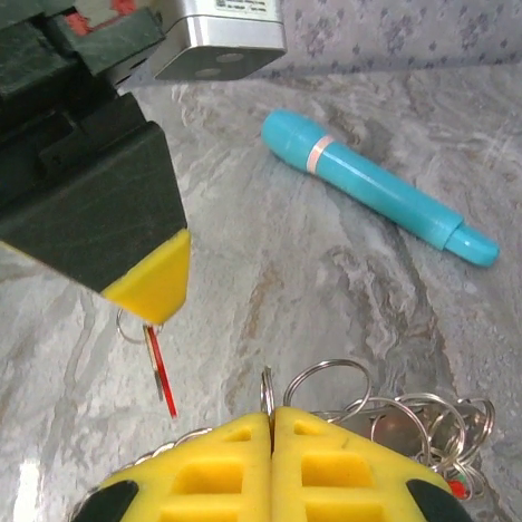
[INFO] max dimension of the teal pen (centimetres): 23
[INFO] the teal pen aperture needed (centimetres): 3
